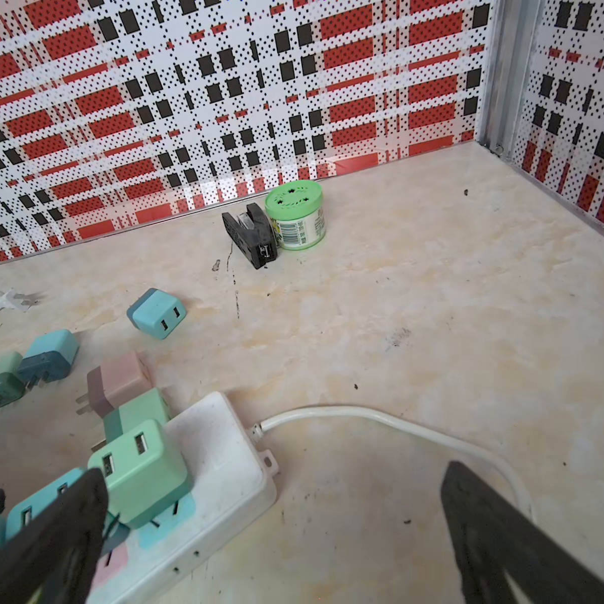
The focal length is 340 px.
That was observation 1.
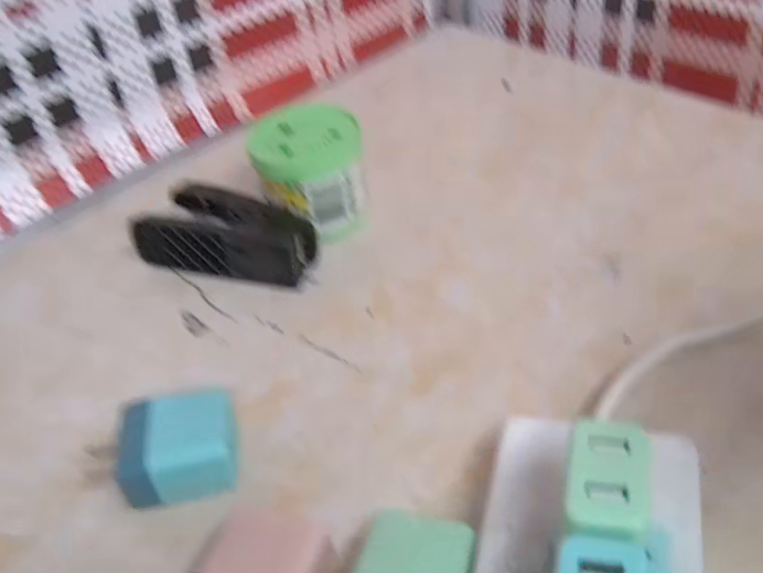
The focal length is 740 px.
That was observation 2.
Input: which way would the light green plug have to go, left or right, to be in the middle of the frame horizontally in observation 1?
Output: Right
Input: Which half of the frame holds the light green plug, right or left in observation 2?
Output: Right
